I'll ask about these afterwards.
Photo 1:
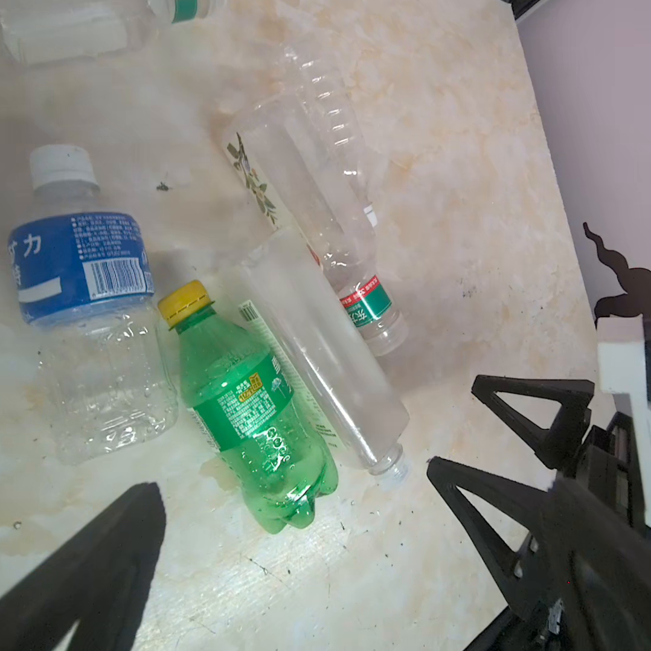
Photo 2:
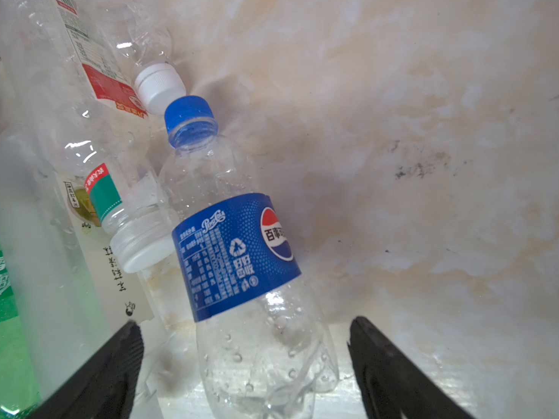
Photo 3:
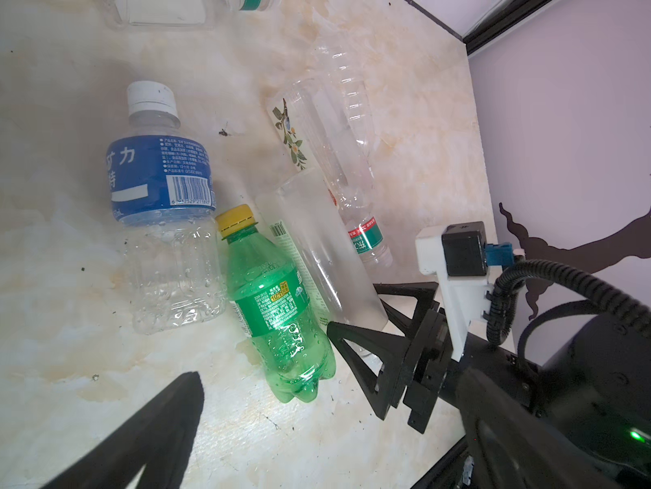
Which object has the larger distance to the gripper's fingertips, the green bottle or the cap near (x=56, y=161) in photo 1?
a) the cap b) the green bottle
a) the cap
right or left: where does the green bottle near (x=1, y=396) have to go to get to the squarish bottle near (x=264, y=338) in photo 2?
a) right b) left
a) right
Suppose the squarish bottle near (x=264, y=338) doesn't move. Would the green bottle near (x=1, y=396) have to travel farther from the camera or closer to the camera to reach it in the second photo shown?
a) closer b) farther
a) closer
